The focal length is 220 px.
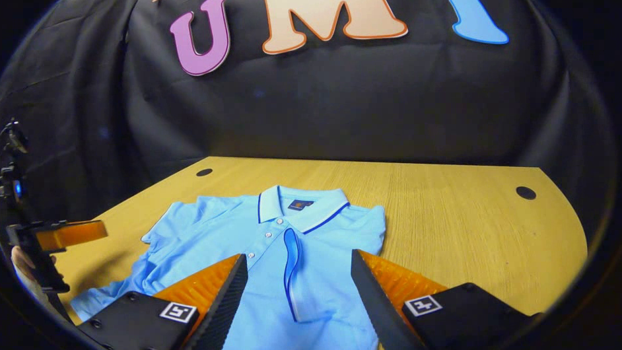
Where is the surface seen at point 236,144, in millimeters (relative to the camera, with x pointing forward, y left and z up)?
(647, 242, 112)

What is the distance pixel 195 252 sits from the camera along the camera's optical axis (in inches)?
10.78

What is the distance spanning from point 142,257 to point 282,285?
23.9 centimetres

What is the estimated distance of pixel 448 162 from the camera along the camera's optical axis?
47.1 centimetres

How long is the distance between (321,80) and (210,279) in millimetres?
509

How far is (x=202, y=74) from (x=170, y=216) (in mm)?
493

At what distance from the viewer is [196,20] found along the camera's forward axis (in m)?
0.42

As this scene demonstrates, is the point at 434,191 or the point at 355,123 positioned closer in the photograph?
the point at 434,191

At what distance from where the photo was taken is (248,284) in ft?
0.74

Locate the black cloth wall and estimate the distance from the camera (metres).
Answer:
(337, 101), 0.490 metres

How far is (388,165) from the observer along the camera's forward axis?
20.13 inches

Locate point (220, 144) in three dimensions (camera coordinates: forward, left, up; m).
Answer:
(0.666, 0.306, 0.115)

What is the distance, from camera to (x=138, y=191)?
2.293ft

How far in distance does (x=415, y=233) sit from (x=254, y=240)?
246mm

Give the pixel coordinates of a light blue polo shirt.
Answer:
(311, 319)

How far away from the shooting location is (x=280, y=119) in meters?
0.56

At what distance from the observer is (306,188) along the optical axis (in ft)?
1.50

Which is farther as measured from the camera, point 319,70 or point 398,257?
point 319,70

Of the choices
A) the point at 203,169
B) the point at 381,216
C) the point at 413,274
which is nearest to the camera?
the point at 413,274
